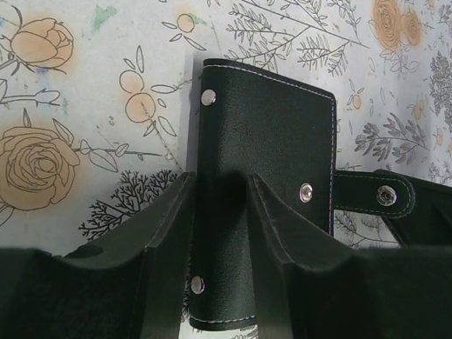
Prompt: Along the approach axis, how far is the black card holder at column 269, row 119 ahead of the jaws? Use millimetres.
Response: approx. 30 mm

Prompt: Which direction and how far sideways to align the fingertips with the black card holder? Use millimetres.
Response: right: 21 mm

